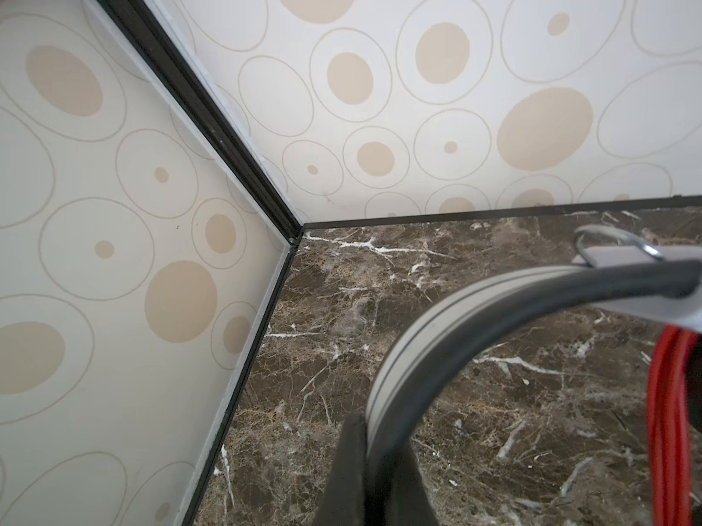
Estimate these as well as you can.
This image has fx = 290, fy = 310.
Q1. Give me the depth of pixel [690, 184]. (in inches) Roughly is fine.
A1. 14 inches.

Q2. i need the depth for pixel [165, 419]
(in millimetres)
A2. 397 millimetres.

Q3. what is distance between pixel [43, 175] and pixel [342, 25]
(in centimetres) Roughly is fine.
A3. 33 centimetres.

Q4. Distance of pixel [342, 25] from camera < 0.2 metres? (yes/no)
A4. No.

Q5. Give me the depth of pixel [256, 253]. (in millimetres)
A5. 550 millimetres.

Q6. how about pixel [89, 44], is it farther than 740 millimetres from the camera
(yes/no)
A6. No.

